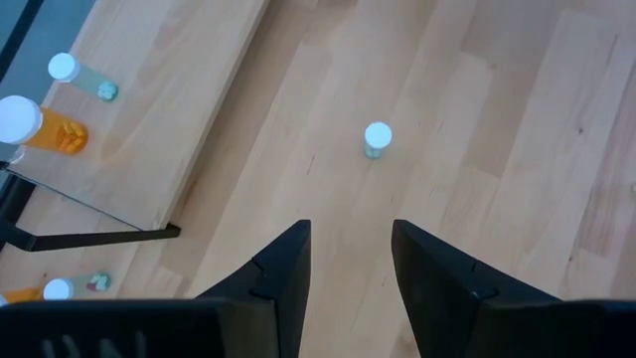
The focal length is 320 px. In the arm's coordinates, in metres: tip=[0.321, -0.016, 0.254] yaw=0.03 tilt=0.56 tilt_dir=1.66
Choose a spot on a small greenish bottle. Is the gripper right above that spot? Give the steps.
Small greenish bottle: pixel (377, 139)
Where the gripper would land: (339, 247)
Offset right in the picture ≈ 0.038 m
Offset up in the picture ≈ 0.104 m
Picture right, in the arm's axes = (cos(yaw), sin(yaw)) = (cos(0.03), sin(0.03)) = (1.000, 0.030)
Picture up, in the arm's axes = (-sin(yaw), cos(yaw)) = (-0.030, 1.000)
Move = offset right · picture right + offset up · picture up = 0.038 · (1.000, 0.030) + 0.104 · (-0.030, 1.000) = (0.035, 0.105) m
New position = tip + move = (0.321, -0.016) + (0.035, 0.105) = (0.356, 0.089) m
Distance to move = √(0.035² + 0.105²) = 0.111 m
Lined up (within 0.02 m)? 0.111 ≥ 0.02, so no
